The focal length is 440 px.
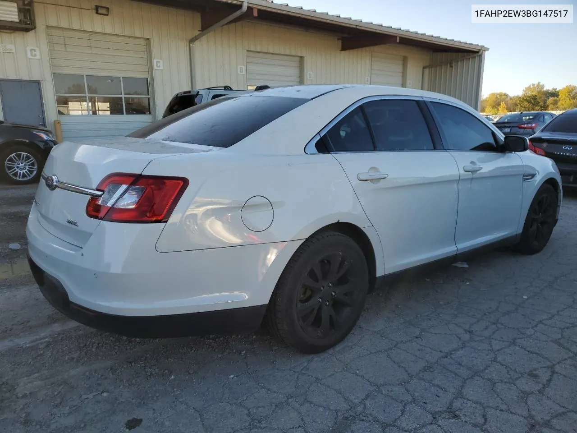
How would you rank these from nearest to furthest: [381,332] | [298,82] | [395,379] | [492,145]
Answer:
[395,379] < [381,332] < [492,145] < [298,82]

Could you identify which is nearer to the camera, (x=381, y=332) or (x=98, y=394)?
(x=98, y=394)

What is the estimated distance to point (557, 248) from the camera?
490cm

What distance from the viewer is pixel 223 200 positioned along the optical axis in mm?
2109

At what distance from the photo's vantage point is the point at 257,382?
7.94ft

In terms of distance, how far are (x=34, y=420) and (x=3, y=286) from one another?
6.65 ft

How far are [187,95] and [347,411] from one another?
7.71m

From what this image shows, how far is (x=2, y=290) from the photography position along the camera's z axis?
3.61 meters

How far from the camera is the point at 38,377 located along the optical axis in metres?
2.44

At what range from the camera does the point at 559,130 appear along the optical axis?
7.97 m

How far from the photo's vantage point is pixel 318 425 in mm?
2082

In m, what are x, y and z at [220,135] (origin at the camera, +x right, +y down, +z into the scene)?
(-0.39, -0.47, 2.54)

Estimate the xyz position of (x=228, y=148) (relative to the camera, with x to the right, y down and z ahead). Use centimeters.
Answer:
(-32, -36, 233)

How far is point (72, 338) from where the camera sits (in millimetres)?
2844

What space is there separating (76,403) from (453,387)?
1.97 m

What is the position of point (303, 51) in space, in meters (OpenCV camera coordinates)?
(0.51, -5.54, 14.74)

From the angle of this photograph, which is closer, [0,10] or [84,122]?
[0,10]

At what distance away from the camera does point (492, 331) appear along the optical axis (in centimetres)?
299

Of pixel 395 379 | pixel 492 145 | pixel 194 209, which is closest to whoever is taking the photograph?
pixel 194 209

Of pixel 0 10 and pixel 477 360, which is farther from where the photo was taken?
pixel 0 10

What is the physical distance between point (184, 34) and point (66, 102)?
3.66 metres

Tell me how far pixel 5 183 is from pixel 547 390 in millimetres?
9440

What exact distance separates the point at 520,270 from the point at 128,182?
12.2 ft
